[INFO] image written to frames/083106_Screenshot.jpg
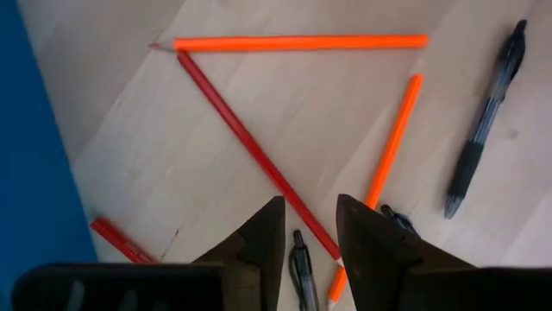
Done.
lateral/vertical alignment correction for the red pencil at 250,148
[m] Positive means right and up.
(-0.027, 0.003)
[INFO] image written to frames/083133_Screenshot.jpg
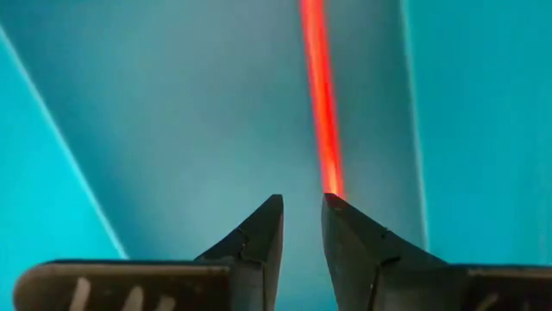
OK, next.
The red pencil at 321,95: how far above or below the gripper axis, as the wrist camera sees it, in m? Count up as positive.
0.040
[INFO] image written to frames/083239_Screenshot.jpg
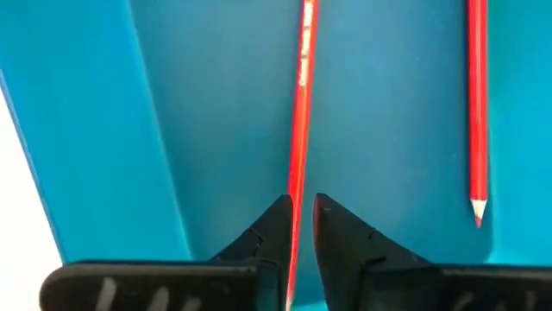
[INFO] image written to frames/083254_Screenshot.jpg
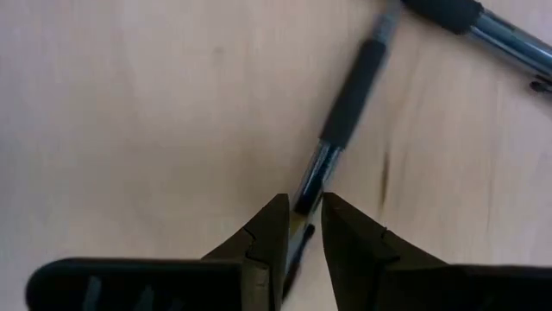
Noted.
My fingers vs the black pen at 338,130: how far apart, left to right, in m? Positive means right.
0.013
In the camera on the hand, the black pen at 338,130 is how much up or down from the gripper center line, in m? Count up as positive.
0.029
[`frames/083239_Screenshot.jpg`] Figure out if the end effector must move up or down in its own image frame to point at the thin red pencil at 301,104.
up
